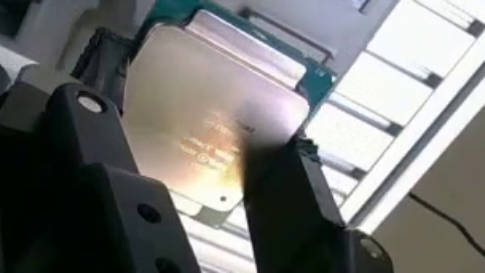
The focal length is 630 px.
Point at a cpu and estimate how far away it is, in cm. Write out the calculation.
Position in the image: (212, 96)
Opposite edges: (124, 58), (262, 144)
Apparent span = √((262 - 124)² + (144 - 58)²) = 163 px
Actual span ≈ 3.6 cm
Depth = focal length × actual span / apparent span = 630 × 3.6 / 163 = 13.9 cm
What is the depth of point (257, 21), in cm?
35.5
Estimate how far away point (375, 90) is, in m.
0.396
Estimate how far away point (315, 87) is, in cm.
14.1
